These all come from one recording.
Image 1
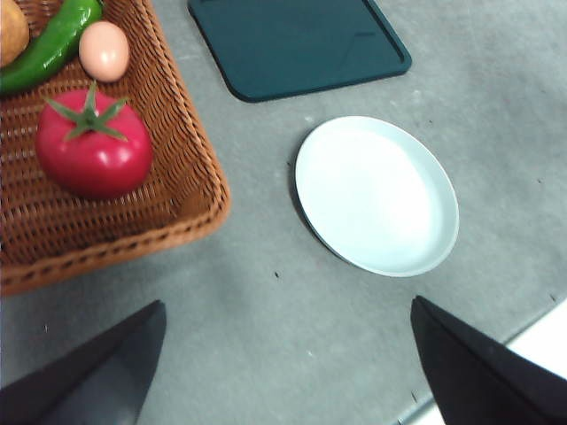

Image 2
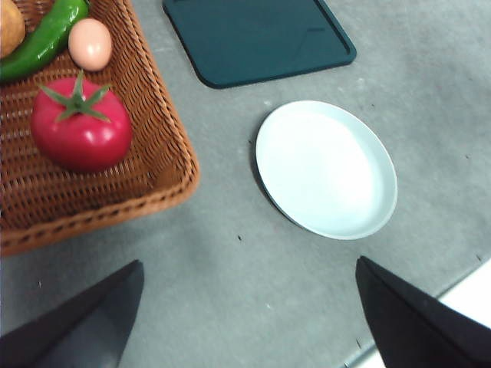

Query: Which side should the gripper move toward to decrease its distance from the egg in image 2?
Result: left
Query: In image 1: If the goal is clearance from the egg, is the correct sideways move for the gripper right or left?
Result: right
